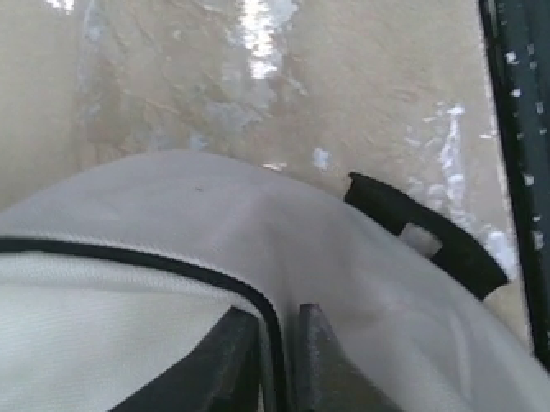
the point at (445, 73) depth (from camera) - 25.2cm
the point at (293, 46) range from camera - 26.6cm
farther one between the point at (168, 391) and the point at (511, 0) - the point at (511, 0)
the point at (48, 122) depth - 29.0cm
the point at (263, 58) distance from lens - 26.9cm
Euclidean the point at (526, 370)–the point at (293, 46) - 15.6cm
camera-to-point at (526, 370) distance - 22.6cm
